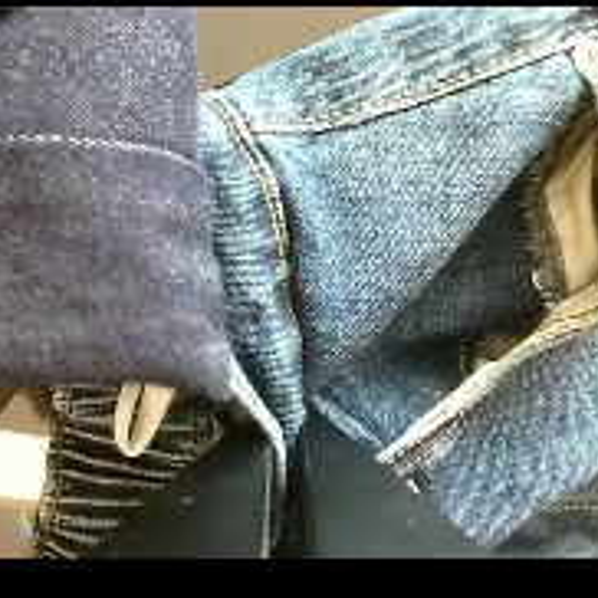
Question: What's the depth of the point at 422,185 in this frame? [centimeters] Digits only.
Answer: 12.0

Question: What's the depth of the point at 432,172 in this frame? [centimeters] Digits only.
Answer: 12.0

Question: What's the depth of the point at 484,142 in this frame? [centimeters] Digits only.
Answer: 12.1

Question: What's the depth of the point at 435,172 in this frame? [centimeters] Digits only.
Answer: 12.0

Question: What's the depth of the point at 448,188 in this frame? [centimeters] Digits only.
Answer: 12.0

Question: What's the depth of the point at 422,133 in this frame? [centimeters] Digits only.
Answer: 12.1

